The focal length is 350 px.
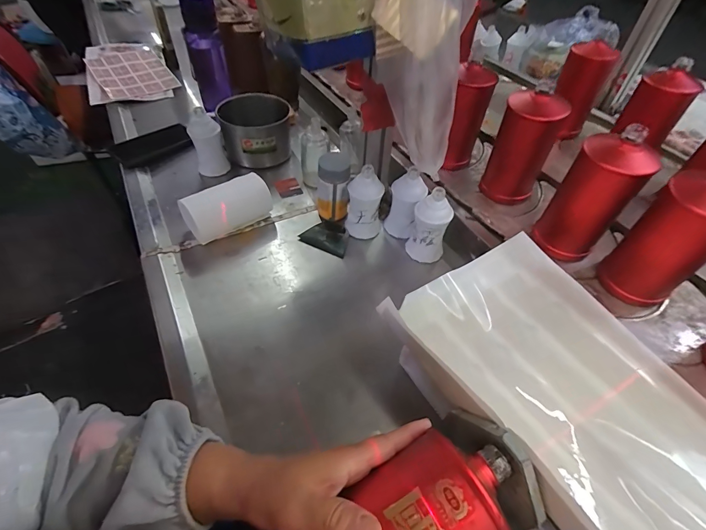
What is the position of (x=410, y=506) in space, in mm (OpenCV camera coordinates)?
(38, 157, 231)

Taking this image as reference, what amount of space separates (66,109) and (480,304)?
5.073ft

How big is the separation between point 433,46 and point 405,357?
359 mm

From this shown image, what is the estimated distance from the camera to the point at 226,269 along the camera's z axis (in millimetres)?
542

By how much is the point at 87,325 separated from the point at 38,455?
1.024 m

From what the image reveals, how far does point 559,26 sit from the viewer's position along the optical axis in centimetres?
116.0

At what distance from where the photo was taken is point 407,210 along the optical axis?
560 millimetres

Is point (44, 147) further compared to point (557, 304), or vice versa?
point (44, 147)

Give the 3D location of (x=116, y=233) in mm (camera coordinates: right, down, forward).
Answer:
(-958, -127, 1439)

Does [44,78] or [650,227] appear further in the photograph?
[44,78]

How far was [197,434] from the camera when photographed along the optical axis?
0.976ft

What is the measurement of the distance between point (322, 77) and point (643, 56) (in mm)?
727

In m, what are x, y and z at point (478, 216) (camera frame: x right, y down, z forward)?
(0.209, -0.081, 0.592)

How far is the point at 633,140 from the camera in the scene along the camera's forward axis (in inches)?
17.11

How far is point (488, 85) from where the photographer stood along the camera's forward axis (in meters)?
0.582

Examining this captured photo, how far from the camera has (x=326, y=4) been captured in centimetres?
35.4

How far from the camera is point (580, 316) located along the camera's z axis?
448 mm

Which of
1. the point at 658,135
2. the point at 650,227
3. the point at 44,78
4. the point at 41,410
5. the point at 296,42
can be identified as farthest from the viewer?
the point at 44,78

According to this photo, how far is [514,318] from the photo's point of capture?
0.440 m

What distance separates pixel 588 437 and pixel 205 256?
1.776 ft

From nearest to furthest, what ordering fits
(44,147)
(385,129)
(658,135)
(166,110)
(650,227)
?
(650,227)
(385,129)
(658,135)
(166,110)
(44,147)

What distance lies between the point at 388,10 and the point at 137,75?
0.802m
